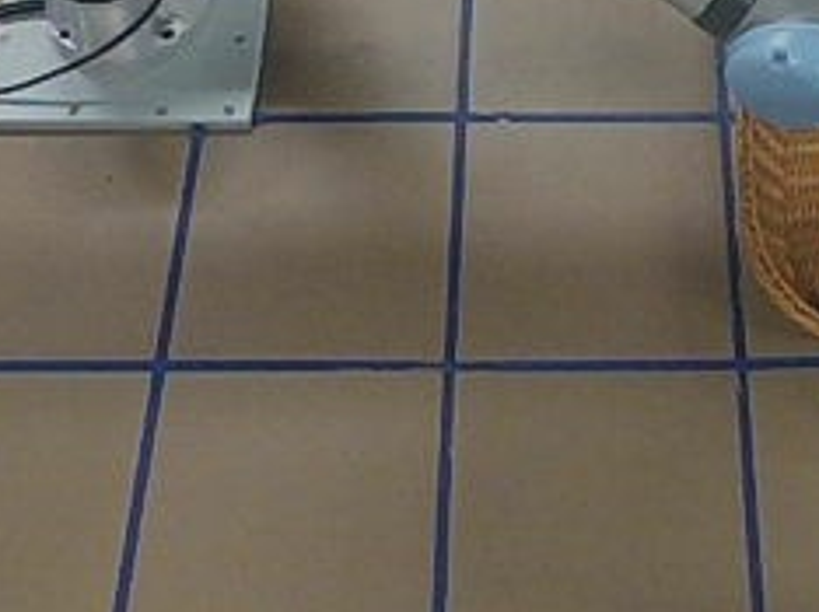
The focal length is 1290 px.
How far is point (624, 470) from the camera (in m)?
1.023
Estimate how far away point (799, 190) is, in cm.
112.2
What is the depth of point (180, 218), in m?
1.135
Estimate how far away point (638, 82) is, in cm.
120.3
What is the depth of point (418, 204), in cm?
114.3
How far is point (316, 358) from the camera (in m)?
1.071
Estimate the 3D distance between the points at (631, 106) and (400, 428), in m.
0.361
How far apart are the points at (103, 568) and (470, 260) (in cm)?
37.5
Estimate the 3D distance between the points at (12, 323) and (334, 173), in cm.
29.5
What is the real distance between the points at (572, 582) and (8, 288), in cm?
53.9
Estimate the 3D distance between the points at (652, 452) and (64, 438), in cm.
47.1
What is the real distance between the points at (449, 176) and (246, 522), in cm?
33.9
